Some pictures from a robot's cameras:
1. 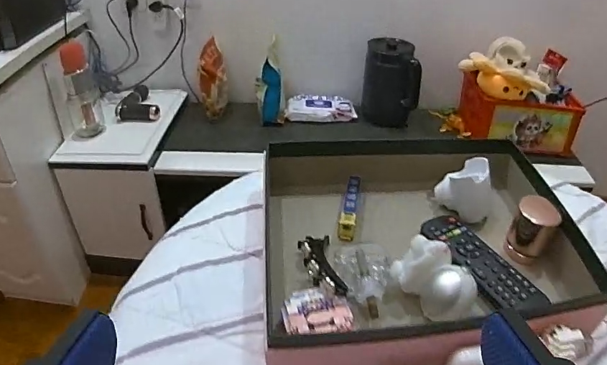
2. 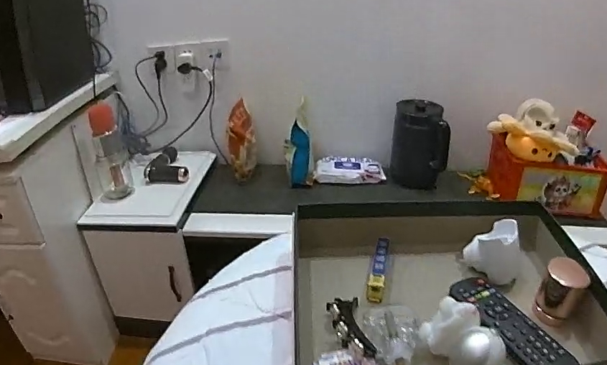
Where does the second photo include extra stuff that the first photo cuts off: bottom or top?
top

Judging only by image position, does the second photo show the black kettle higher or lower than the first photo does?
lower

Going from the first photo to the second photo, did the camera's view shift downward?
no

